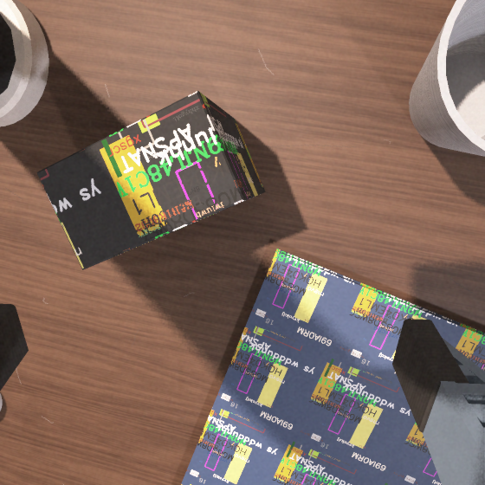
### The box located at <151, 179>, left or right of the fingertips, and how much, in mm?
33 millimetres left, approximately.

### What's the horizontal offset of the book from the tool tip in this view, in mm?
From here, 59 millimetres right.

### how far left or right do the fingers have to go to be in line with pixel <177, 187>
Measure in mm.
About 22 millimetres left.

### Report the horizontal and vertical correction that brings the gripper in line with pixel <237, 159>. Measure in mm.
4 millimetres right and 20 millimetres up.

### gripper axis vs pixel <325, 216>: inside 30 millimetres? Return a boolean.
false

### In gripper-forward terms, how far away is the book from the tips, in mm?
Approximately 103 millimetres.

